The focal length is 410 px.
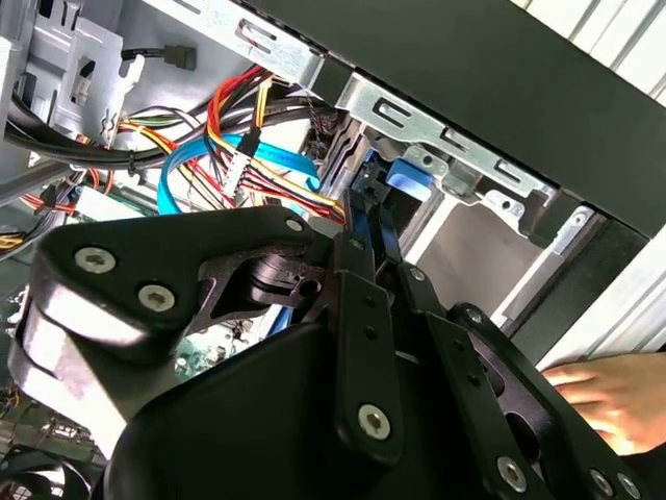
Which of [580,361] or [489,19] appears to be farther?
[580,361]

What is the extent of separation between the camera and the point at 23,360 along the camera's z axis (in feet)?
0.245

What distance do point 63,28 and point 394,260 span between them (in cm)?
26.1

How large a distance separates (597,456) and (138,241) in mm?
102

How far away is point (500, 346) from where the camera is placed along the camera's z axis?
11.2cm

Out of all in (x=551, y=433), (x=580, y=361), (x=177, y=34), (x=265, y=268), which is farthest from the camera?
(x=580, y=361)

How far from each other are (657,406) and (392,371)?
0.418 m

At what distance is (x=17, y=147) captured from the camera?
0.209 meters

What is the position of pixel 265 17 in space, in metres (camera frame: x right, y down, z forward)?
(-0.019, -0.065, 0.116)

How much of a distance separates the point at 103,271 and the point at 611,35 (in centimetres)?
34.3

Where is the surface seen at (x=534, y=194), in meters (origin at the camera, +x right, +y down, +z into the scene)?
(0.074, -0.020, 0.149)

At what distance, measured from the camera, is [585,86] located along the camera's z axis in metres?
0.123

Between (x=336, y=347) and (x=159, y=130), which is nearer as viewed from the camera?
(x=336, y=347)

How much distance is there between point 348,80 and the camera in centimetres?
12.5

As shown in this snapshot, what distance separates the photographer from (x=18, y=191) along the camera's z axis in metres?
0.218

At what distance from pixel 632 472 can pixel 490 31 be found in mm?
114

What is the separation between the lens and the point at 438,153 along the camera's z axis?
146 millimetres

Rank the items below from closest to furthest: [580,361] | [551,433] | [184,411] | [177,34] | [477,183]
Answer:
[184,411] → [551,433] → [477,183] → [177,34] → [580,361]

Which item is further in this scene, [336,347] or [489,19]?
[489,19]

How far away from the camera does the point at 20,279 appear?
31.0 centimetres

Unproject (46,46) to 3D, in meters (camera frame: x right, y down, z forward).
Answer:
(-0.180, -0.127, 0.257)

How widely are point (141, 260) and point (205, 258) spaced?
0.53 inches

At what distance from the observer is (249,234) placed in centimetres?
9.9
